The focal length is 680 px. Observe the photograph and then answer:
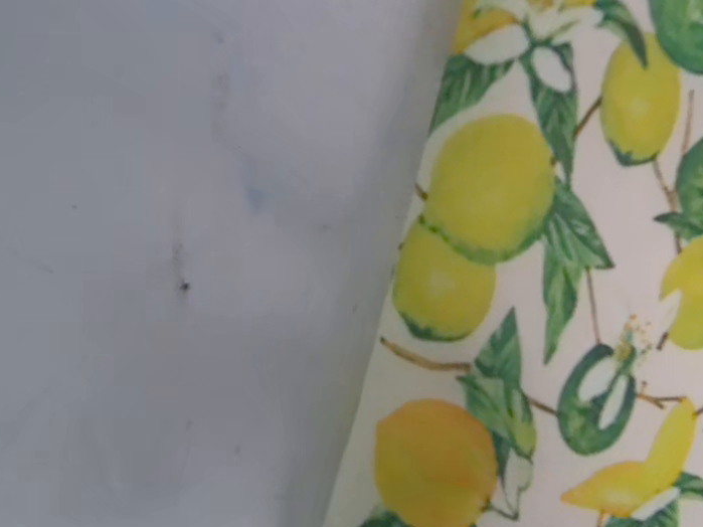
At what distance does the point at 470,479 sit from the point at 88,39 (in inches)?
3.86

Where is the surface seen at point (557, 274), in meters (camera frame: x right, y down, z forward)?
(0.041, 0.002, 0.130)

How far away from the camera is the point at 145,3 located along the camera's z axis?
112mm

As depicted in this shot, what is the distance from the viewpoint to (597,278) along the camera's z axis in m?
0.13

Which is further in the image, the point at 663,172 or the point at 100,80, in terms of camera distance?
the point at 663,172

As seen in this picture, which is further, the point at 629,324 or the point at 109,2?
the point at 629,324

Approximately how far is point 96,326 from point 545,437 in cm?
8.5

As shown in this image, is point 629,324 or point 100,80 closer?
point 100,80

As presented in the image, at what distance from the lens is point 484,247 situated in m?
0.13

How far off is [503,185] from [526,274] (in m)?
0.02

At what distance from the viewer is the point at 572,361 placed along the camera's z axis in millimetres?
133

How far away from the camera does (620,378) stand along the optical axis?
0.14 metres

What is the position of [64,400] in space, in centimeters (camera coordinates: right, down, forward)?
(-4.5, 2.0, 11.6)

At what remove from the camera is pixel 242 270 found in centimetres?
12.0

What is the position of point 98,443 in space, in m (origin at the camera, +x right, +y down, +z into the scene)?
(-0.040, 0.027, 0.118)

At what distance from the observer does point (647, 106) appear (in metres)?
0.13

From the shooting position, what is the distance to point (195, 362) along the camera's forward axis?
120 millimetres

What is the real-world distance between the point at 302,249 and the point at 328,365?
0.80 inches

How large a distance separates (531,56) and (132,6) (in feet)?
0.23

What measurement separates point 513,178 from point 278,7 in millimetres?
51

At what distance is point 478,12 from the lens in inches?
4.78
